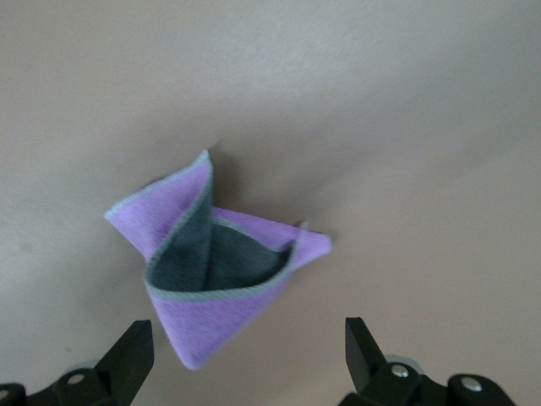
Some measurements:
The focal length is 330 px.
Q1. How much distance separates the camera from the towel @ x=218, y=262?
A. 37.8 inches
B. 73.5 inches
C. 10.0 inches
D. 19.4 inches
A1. C

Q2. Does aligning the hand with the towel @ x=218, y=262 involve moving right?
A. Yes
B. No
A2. B

